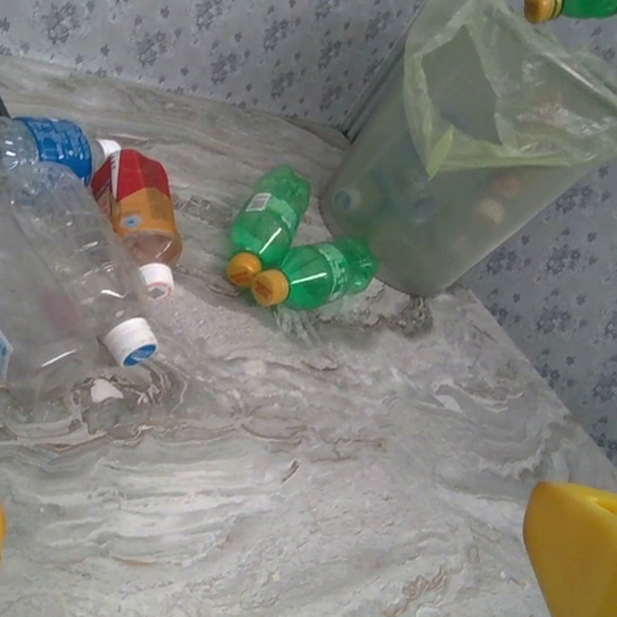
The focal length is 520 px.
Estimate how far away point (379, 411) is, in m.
0.481
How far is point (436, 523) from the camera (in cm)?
42.8
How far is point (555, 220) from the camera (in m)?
0.737
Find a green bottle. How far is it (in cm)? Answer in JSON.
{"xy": [266, 224], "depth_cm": 49.1}
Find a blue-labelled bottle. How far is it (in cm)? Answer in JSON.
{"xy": [15, 307], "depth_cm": 30.0}
